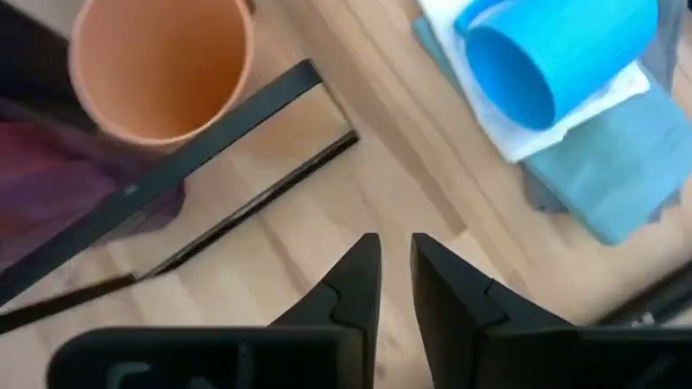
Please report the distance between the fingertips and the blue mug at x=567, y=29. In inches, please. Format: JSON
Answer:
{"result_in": 7.4}
